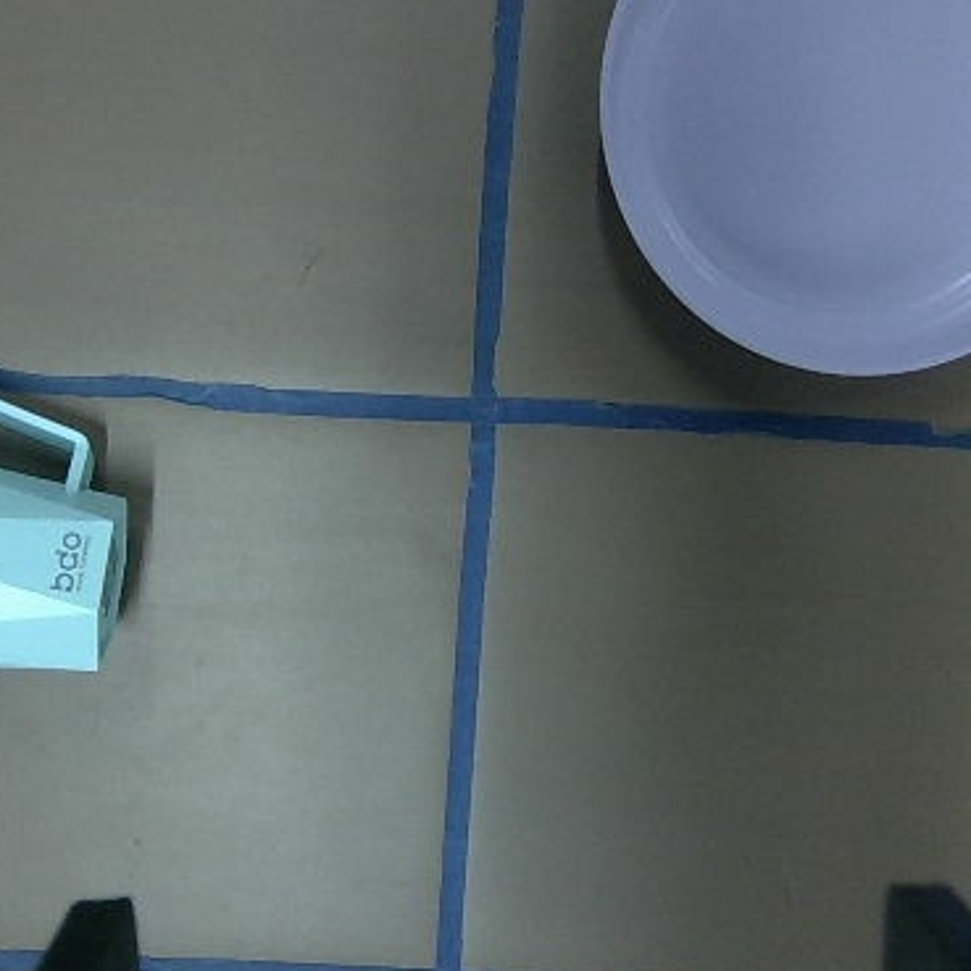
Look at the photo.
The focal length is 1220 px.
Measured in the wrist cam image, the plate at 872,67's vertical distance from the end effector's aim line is 0.18 meters up.
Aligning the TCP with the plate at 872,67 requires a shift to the right.
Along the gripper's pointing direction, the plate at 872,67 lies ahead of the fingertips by 0.32 meters.
